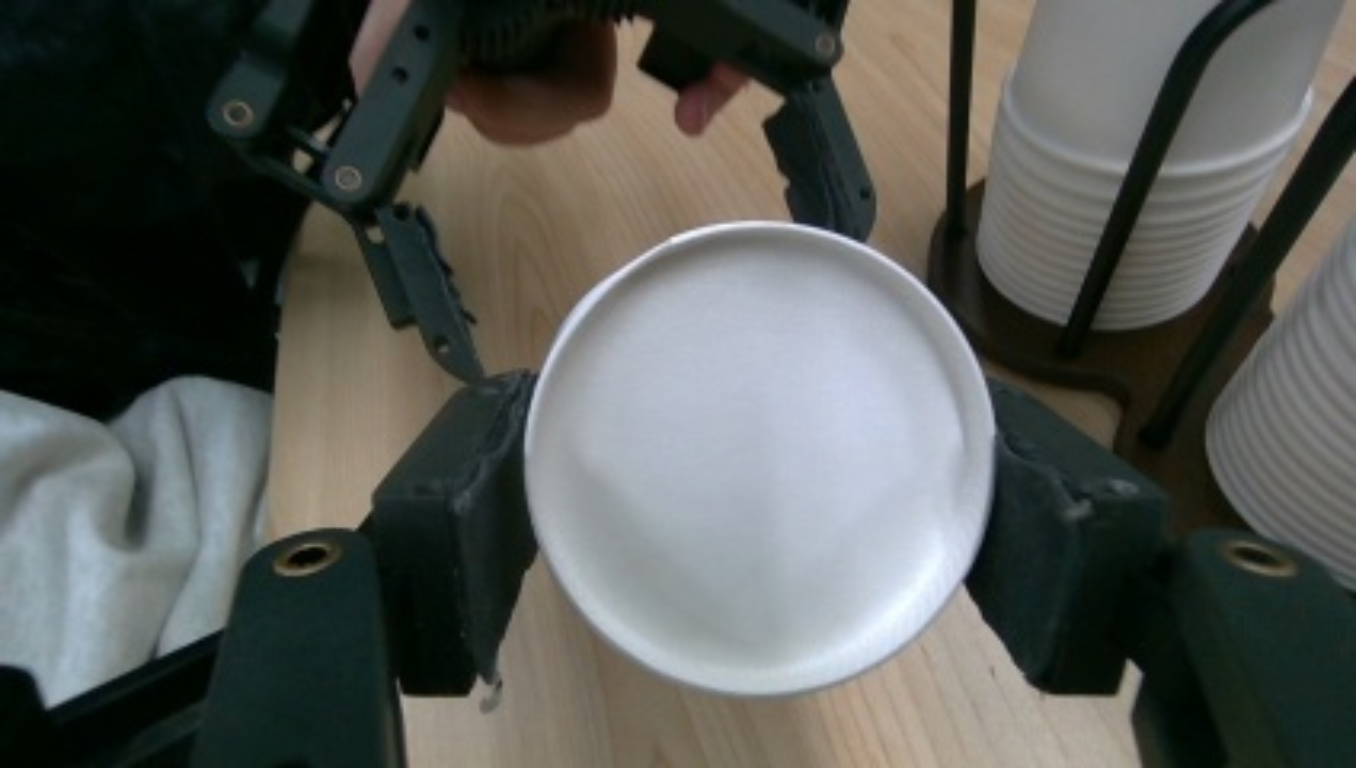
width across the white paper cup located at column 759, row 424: 5.4 centimeters.
